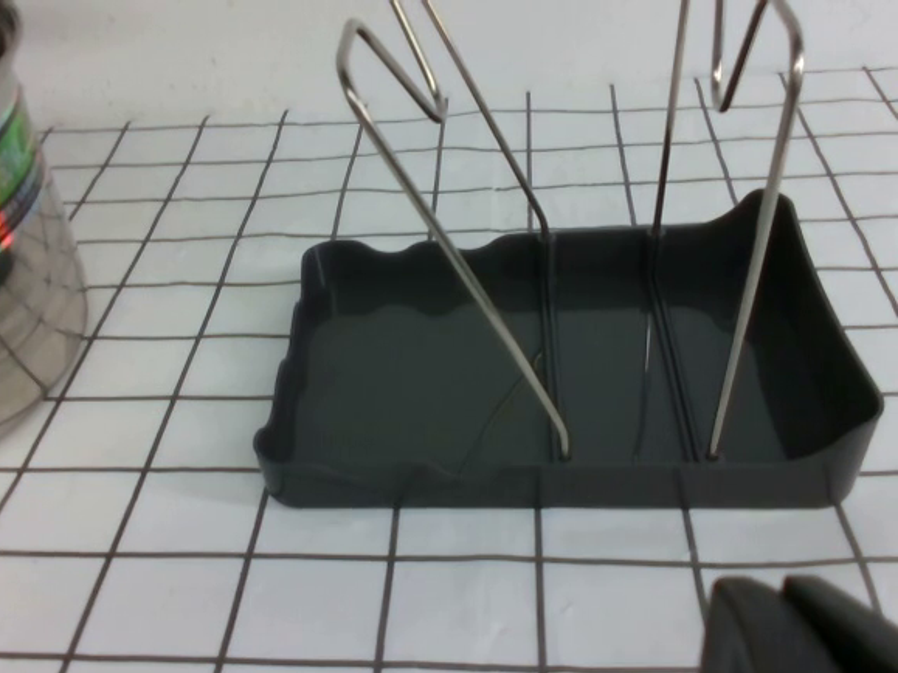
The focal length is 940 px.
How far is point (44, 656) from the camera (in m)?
0.299
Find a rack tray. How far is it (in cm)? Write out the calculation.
Pixel: (417, 388)
Edge pixels: (286, 355), (852, 348)
Apparent span = √((852 − 286)² + (355 − 348)²) = 566 px
Physical span ≈ 21.0 cm
Depth = focal length × physical span / apparent span = 940 × 21.0 / 566 = 34.9 cm
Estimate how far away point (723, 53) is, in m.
0.540
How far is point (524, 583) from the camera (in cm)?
30.4
